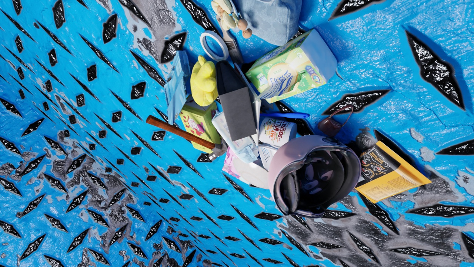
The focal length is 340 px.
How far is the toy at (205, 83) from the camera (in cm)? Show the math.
Edge pixels: (200, 55), (205, 106)
Actual size ~ 14.5 cm
Apparent size = sqrt((205 - 200)**2 + (106 - 55)**2) = 51 px
Distance = focal length * actual size / apparent size = 340 * 14.5 / 51 = 96.7 cm
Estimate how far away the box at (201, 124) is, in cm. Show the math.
Edge pixels: (190, 95), (201, 150)
Actual size ~ 20.2 cm
Apparent size = sqrt((201 - 190)**2 + (150 - 95)**2) = 56 px
Distance = focal length * actual size / apparent size = 340 * 20.2 / 56 = 122.6 cm
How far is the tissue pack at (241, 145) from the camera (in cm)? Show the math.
Edge pixels: (213, 116), (256, 159)
Actual size ~ 19.4 cm
Apparent size = sqrt((256 - 213)**2 + (159 - 116)**2) = 61 px
Distance = focal length * actual size / apparent size = 340 * 19.4 / 61 = 108.1 cm
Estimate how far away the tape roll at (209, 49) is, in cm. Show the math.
Edge pixels: (203, 32), (225, 60)
Actual size ~ 9.5 cm
Apparent size = sqrt((225 - 203)**2 + (60 - 32)**2) = 36 px
Distance = focal length * actual size / apparent size = 340 * 9.5 / 36 = 89.7 cm
